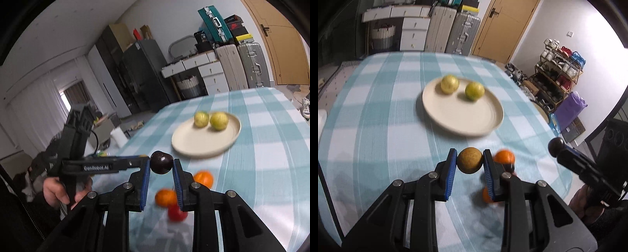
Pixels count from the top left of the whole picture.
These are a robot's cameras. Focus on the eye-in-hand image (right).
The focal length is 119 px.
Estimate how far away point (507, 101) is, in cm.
39.0
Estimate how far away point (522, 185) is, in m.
0.07
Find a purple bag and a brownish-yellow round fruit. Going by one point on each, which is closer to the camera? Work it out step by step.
Purple bag: pixel (570, 108), depth ~ 109.7 cm
Brownish-yellow round fruit: pixel (470, 161), depth ~ 11.0 cm
Comparison: 11.0 < 109.7
Answer: brownish-yellow round fruit
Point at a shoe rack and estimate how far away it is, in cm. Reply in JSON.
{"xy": [558, 77], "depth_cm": 124.2}
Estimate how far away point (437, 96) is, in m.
0.28
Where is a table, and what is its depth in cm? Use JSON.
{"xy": [375, 126], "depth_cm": 18.2}
